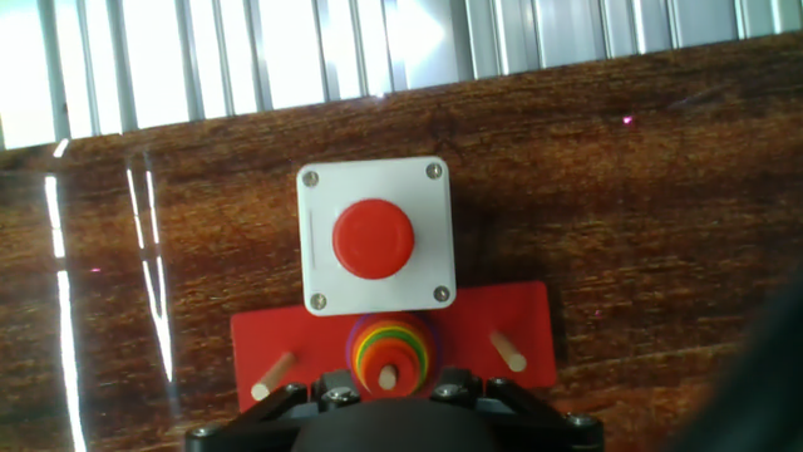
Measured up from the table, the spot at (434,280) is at seven centimetres.
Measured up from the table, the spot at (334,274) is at seven centimetres.
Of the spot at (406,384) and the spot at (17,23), the spot at (17,23) is lower.
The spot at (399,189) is seven centimetres above the table.
